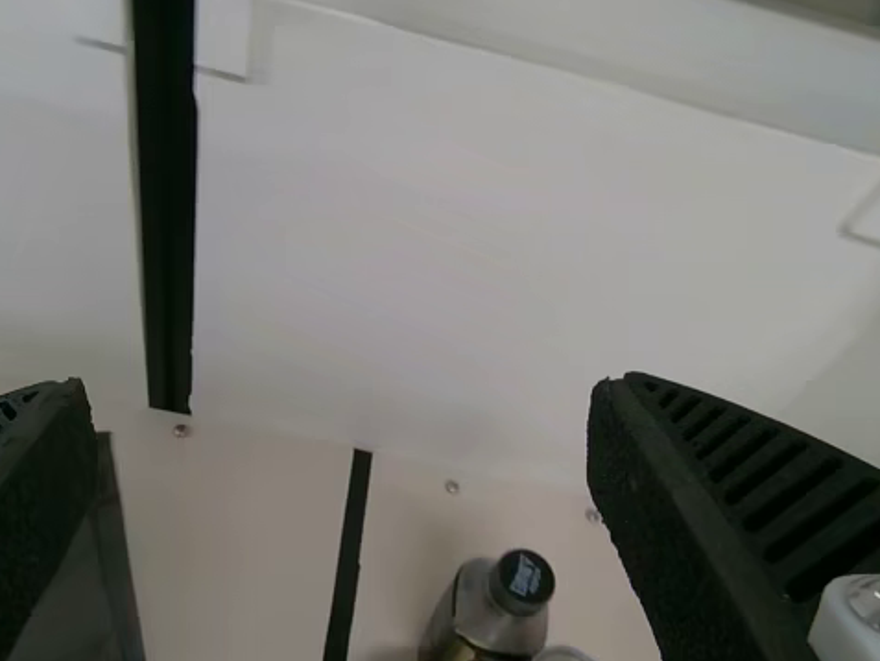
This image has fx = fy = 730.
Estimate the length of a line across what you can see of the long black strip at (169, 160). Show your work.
True size ~ 3.9 cm
Edge pixels: (137, 160), (196, 160)
Size in pixels = 196 - 137 = 59 px
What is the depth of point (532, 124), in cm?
42.9
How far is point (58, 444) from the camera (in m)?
0.101
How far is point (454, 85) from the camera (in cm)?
41.6
